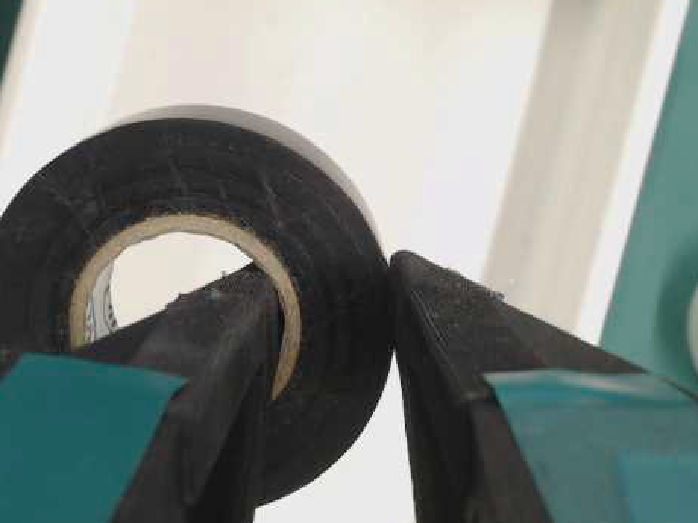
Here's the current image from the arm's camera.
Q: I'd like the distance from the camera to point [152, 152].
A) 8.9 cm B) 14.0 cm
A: B)
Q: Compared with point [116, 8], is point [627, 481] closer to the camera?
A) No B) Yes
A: B)
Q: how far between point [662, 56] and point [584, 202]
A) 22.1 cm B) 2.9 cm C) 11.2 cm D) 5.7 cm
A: D)
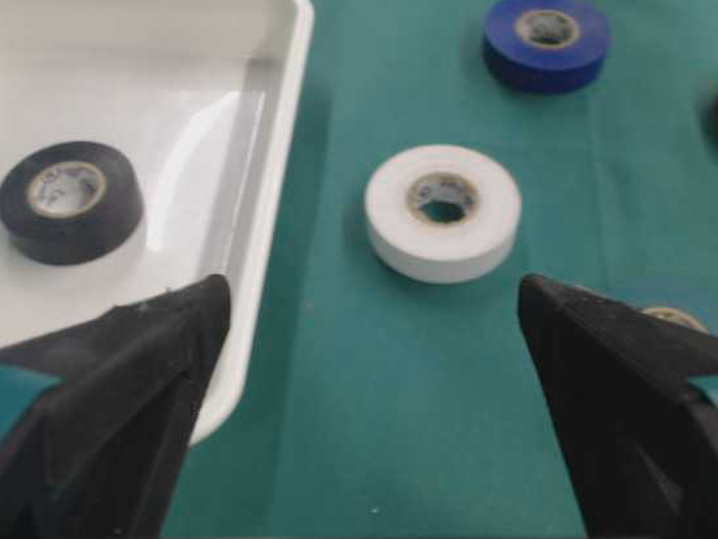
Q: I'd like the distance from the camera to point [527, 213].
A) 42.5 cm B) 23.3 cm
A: A)
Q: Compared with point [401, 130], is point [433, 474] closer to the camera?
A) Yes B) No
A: A)
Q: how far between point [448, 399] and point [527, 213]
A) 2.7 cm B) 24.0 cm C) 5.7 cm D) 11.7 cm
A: D)
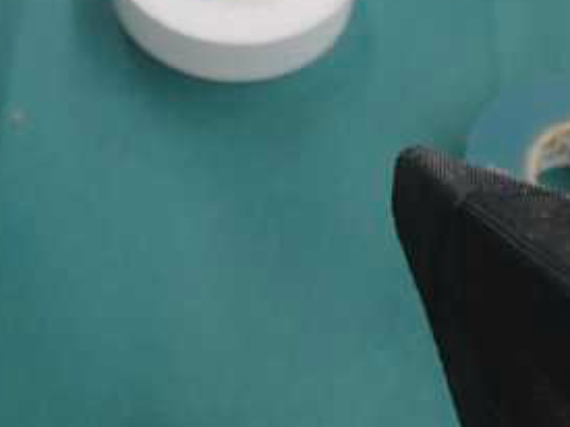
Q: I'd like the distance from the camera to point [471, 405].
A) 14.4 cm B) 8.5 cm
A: A)
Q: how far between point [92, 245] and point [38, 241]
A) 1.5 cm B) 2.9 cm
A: A)
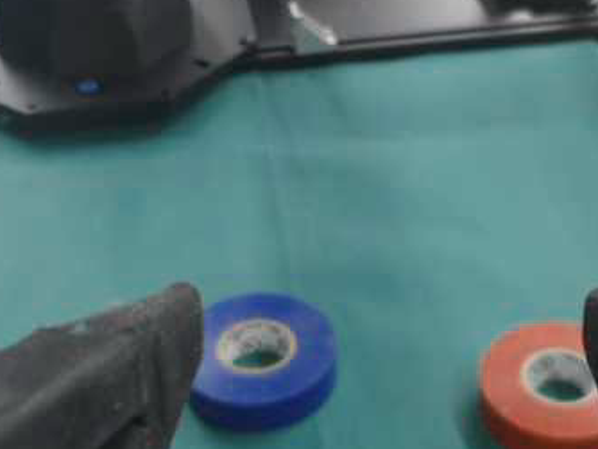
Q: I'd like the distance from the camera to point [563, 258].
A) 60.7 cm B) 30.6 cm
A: A)
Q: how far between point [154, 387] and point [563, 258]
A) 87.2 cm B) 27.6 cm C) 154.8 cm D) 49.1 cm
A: D)
